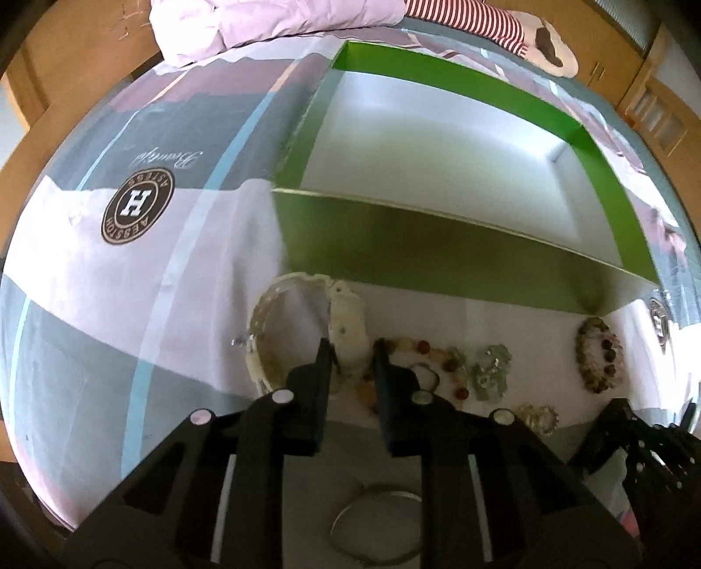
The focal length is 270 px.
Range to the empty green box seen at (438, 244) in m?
0.110 m
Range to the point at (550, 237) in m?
0.189 m
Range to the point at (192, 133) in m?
0.205 m
